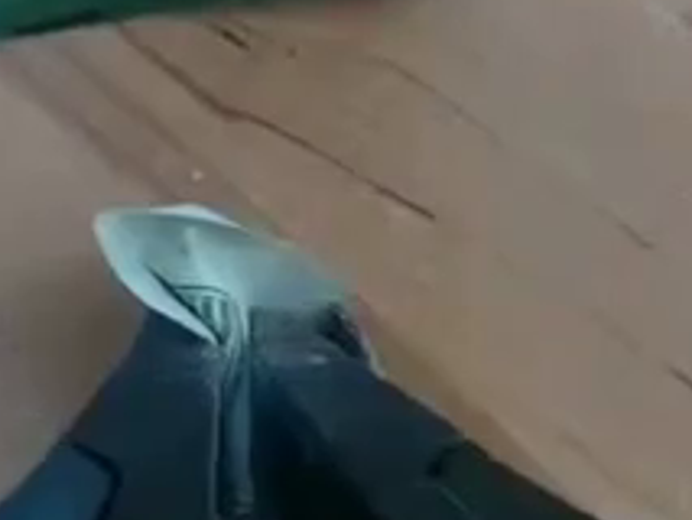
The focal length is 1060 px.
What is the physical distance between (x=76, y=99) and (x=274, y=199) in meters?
0.020

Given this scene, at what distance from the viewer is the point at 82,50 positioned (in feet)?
0.290

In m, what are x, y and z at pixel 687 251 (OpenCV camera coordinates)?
(0.029, -0.001, 0.100)

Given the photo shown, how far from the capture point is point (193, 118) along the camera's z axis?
91 mm

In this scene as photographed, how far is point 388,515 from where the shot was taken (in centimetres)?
6.8

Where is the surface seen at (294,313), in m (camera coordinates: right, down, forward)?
(-0.005, 0.005, 0.098)

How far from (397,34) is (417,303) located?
0.024 m

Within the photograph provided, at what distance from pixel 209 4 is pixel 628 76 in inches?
1.43

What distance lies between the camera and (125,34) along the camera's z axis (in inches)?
3.48

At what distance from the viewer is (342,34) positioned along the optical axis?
91mm

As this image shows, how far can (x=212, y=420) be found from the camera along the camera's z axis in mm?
81

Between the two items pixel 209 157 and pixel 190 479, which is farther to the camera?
pixel 209 157

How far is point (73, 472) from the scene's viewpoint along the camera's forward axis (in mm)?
70

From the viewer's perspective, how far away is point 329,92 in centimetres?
9.2

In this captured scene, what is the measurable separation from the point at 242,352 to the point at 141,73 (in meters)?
0.027

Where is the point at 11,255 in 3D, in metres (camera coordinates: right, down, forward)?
(-0.030, 0.000, 0.092)

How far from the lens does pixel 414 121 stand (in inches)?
3.69

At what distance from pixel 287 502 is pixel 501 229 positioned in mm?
30

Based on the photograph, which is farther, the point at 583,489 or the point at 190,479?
the point at 583,489

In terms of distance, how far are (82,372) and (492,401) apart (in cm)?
3.7
